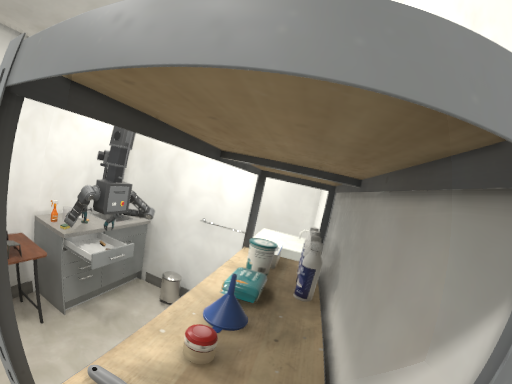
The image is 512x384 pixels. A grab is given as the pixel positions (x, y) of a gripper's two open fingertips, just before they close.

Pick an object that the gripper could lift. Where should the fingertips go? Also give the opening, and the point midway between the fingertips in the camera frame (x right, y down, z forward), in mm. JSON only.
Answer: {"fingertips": [[225, 280], [243, 297]], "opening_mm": 85, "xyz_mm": [-51, 226, 554]}

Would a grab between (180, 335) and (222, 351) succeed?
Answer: Yes

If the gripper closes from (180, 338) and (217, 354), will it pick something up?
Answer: Yes

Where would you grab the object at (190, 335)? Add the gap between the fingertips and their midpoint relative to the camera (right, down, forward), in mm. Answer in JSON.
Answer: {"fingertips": [[178, 339], [221, 348]], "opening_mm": 83, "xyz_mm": [-105, 285, 399]}

